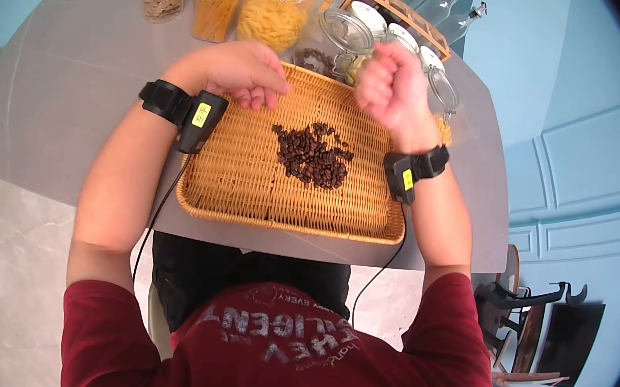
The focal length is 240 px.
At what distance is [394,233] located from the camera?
39.8cm

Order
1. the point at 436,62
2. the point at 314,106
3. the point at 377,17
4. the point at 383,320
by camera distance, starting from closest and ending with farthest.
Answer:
1. the point at 314,106
2. the point at 377,17
3. the point at 436,62
4. the point at 383,320

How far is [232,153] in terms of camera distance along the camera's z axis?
0.319 m

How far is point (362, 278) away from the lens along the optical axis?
4.403ft

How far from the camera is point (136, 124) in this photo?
18.2cm

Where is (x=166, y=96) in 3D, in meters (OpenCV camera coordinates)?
(-0.140, -0.098, 0.194)

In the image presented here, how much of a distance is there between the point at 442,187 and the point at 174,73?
1.123 ft

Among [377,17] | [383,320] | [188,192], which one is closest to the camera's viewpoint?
[188,192]

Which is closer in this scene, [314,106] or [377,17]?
[314,106]

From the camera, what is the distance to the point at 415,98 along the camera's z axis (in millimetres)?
251

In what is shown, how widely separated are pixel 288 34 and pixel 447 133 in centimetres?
44.9

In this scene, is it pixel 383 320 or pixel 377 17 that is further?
pixel 383 320

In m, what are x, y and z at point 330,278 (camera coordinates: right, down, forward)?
(0.054, 0.213, 0.576)

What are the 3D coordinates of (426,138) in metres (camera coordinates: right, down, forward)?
(0.146, -0.069, 0.270)

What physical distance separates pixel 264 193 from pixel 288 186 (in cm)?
3.8

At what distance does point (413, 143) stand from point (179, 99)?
275 mm

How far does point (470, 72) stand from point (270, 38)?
99.0 centimetres

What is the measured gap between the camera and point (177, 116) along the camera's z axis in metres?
0.215

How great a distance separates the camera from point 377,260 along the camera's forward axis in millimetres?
404

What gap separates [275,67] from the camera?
28.4 cm

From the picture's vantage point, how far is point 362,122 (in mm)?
429

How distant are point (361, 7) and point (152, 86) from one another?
0.472 m
